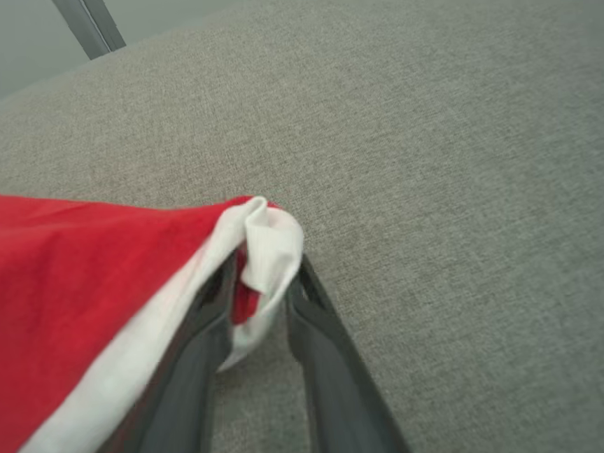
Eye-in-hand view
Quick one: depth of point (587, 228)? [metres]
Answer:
0.141 metres
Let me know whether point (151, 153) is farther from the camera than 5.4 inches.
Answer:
yes
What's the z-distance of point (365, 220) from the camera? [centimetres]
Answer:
14.9 centimetres
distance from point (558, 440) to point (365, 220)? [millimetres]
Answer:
90 millimetres
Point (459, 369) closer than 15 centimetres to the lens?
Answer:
yes
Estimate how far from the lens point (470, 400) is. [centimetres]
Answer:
11.3 centimetres
